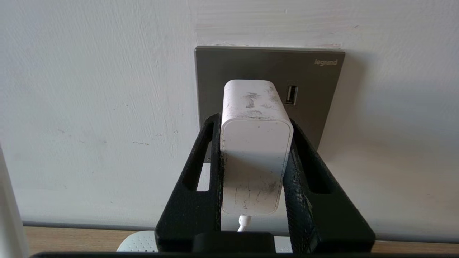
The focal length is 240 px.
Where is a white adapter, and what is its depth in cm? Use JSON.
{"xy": [257, 128], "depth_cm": 9.3}
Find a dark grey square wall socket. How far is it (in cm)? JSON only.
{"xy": [302, 70], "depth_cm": 14.5}
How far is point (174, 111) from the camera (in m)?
0.17
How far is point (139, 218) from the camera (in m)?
0.24
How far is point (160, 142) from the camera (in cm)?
19.0
